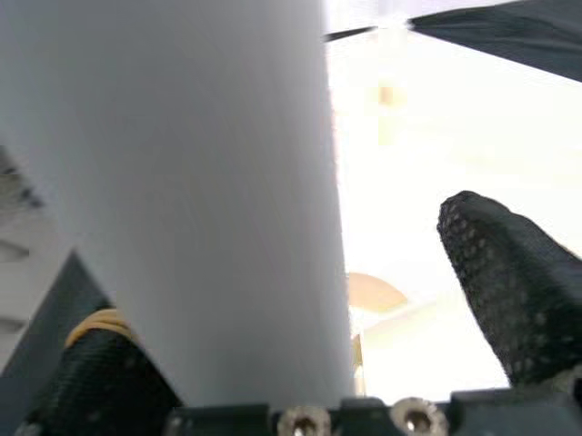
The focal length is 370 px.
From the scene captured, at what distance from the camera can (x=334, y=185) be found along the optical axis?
0.227 feet

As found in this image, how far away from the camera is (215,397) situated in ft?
0.227

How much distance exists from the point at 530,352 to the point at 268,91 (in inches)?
2.45

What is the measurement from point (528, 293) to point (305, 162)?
4.5cm

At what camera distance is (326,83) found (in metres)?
0.061

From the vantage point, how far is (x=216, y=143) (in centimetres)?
5.4

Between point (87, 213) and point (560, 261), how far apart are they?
0.264 feet

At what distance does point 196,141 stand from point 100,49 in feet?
0.053

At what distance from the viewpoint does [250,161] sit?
5.7 cm

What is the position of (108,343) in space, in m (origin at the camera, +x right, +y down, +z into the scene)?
(-0.034, 0.023, 0.066)

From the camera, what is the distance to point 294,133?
0.190 feet

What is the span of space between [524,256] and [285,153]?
0.161 feet

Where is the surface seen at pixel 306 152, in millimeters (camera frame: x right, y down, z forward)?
(2, -10, 61)

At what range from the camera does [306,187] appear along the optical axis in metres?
0.063

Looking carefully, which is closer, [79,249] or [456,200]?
[79,249]

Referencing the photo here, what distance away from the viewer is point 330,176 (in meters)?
0.067

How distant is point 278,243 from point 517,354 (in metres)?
0.047

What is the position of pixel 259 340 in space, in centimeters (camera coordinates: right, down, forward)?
(-0.7, 2.4, 7.0)

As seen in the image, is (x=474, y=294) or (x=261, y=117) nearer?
(x=261, y=117)

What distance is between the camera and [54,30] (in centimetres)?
4.4

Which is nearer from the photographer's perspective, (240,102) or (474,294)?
(240,102)
